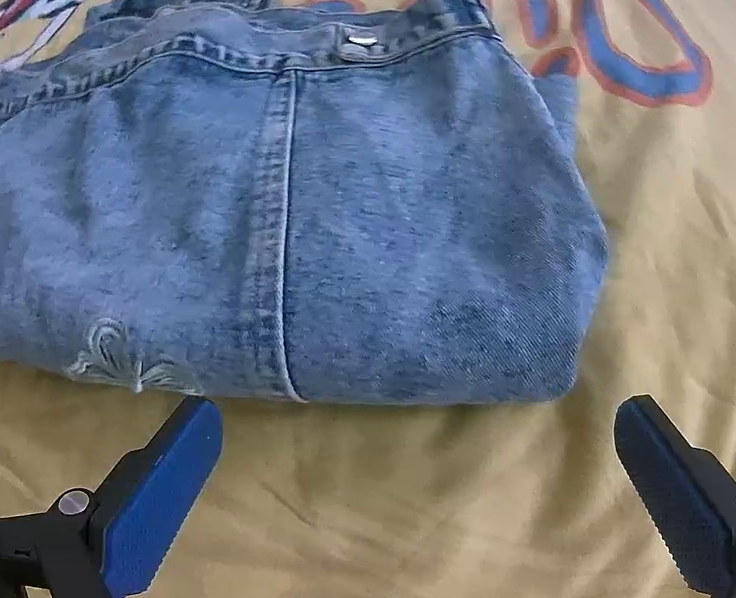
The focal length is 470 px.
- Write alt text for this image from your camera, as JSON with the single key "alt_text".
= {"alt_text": "Folded blue denim garment on a tan patterned cloth, with two blue and black gripper fingers in the foreground"}
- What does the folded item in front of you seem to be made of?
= Blue denim fabric
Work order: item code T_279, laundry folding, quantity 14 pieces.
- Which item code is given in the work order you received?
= The item code in the work order is T_279.
- What distance separates the jeans at (278, 205) from pixel (390, 437)? In m, please.
= 0.100
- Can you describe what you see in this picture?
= A folded blue denim garment with a pale embroidered design lies on a tan cloth with blue and red markings, with the two blue-padded fingers of your gripper in the foreground.
- For my depth test, please say which of pixel (211, 66) and the jeans at (278, 205) is the farther object.
= pixel (211, 66)
